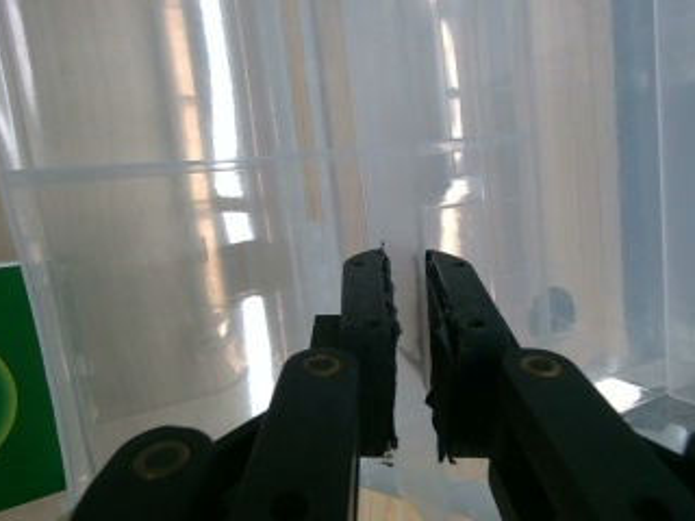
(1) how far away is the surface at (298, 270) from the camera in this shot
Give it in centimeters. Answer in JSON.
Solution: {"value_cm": 27.8}
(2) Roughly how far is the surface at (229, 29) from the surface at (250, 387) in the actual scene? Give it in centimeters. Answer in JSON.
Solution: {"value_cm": 20.0}
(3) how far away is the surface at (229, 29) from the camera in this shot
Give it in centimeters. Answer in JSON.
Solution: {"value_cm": 25.9}
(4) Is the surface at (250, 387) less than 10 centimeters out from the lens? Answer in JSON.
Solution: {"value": false}
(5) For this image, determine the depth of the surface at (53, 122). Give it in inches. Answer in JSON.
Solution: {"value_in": 9.1}
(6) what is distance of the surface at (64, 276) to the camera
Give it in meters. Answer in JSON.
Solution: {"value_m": 0.235}
